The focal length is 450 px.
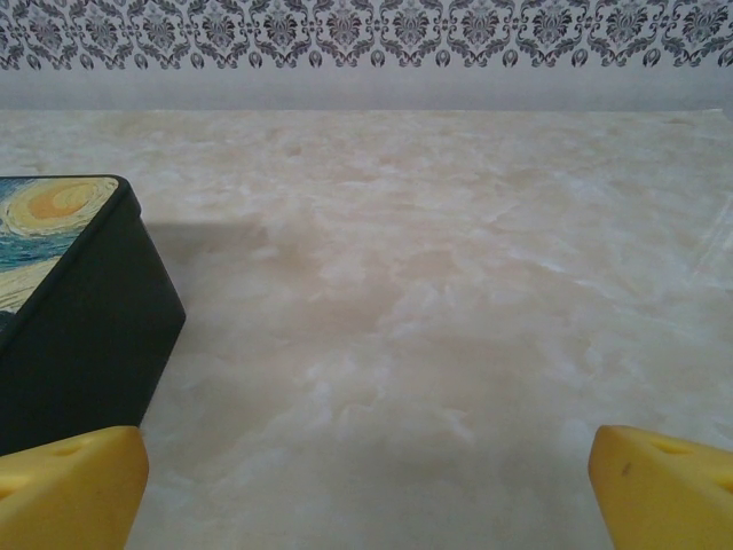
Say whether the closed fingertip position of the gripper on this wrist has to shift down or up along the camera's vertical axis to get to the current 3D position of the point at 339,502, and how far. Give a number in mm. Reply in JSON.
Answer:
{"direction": "down", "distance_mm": 52}

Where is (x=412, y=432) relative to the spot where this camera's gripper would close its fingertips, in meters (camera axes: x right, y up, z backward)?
(0.019, -0.031, -0.102)

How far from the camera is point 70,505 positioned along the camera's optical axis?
0.07 m

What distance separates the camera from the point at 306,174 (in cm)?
35.3

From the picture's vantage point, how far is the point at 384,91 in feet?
1.43

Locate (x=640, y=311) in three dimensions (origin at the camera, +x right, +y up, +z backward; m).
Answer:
(0.146, -0.017, -0.238)

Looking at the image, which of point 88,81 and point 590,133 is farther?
point 88,81

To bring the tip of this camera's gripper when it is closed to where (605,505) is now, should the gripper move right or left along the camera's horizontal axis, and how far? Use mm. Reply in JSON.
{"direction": "right", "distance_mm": 48}

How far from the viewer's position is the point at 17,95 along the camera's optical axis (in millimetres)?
484

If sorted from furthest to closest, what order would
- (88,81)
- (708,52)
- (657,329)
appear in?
(88,81)
(708,52)
(657,329)

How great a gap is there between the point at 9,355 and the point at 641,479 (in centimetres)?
16.3

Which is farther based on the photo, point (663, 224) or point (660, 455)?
point (663, 224)

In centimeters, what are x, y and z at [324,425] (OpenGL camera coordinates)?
(-1.9, -6.5, -20.0)

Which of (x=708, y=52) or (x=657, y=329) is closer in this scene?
(x=657, y=329)

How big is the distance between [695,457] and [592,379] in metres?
0.14

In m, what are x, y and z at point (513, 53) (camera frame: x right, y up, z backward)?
(0.131, 0.202, -0.399)

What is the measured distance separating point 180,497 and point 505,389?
14.7 centimetres

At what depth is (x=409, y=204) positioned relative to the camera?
317 mm

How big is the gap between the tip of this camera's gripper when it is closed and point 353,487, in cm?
9.9

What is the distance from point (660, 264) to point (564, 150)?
138 millimetres

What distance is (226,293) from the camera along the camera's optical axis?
262 millimetres

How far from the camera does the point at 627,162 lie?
34.5 centimetres

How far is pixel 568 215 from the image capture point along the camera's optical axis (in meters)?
0.30

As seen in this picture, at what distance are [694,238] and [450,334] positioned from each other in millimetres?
175

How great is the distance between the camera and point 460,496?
175 millimetres

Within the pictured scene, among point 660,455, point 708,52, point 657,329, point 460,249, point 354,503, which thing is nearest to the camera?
point 660,455

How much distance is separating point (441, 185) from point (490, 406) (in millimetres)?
182
